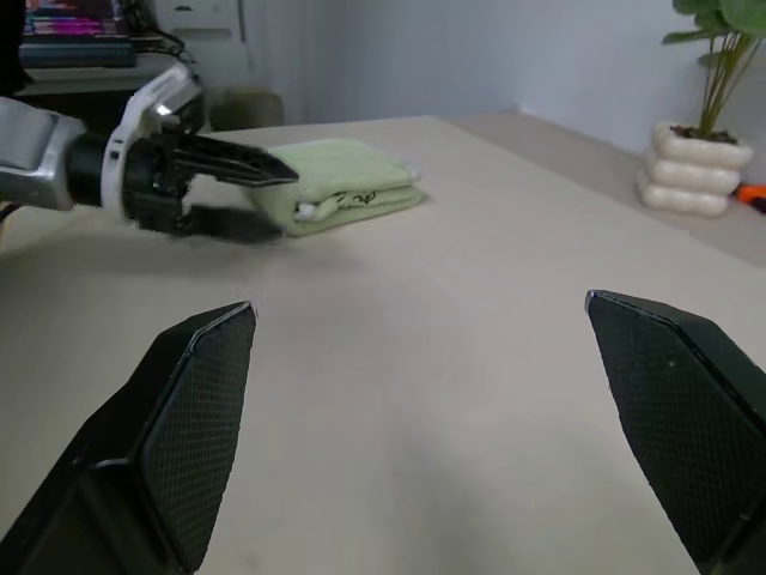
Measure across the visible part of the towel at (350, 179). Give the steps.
Physical span ≈ 16.4 cm
Opposite edges: (250, 198), (412, 168)
Apparent span = sqrt((412 - 250)^2 + (198 - 168)^2) = 165 px
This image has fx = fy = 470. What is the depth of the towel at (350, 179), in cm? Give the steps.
Depth = focal length * physical span / apparent span = 470 * 16.4 / 165 = 46.7 cm
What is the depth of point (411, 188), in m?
0.49
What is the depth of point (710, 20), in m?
0.44
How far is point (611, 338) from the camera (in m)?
0.09
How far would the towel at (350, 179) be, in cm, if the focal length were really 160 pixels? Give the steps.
Depth = focal length * physical span / apparent span = 160 * 16.4 / 165 = 15.9 cm
